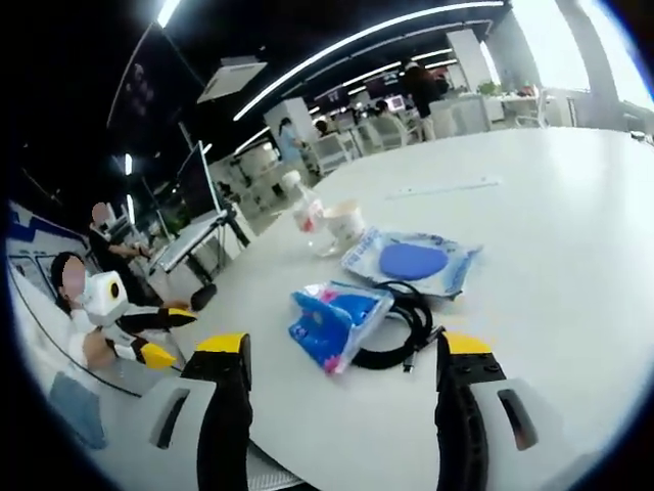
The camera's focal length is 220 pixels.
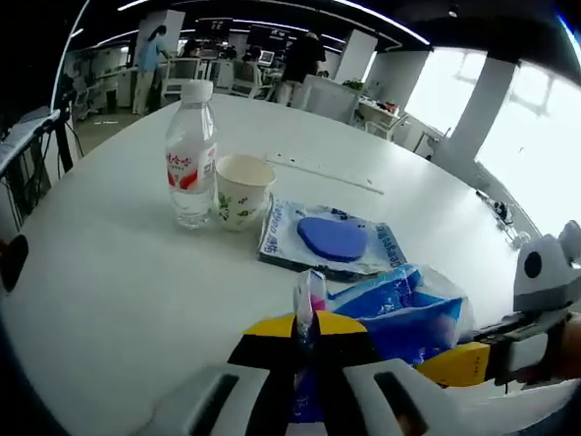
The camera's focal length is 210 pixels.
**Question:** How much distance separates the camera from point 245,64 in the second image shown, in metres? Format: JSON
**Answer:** {"answer_m": 2.056}

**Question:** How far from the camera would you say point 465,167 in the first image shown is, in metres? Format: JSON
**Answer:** {"answer_m": 0.526}

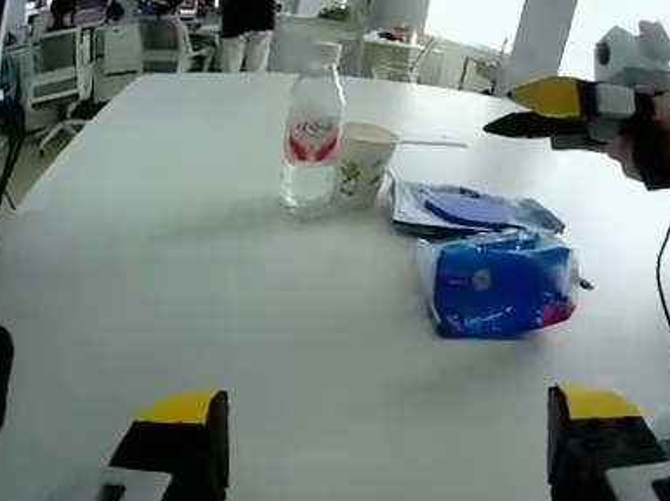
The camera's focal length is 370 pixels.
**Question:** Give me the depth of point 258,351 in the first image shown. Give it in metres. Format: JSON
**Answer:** {"answer_m": 0.283}

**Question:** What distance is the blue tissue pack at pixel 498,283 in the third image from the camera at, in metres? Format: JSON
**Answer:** {"answer_m": 0.285}

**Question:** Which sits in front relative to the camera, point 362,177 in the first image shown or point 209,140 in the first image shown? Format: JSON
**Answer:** {"answer": "point 362,177 in the first image shown"}

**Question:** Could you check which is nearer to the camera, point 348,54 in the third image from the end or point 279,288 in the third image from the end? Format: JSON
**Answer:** {"answer": "point 279,288 in the third image from the end"}

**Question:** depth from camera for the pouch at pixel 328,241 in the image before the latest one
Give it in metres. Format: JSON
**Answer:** {"answer_m": 0.284}

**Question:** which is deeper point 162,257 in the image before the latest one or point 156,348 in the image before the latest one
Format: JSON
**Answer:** {"answer": "point 162,257 in the image before the latest one"}

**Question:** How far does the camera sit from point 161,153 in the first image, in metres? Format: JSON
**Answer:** {"answer_m": 3.297}

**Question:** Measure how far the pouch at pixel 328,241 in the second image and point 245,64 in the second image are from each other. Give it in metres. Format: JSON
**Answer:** {"answer_m": 2.732}

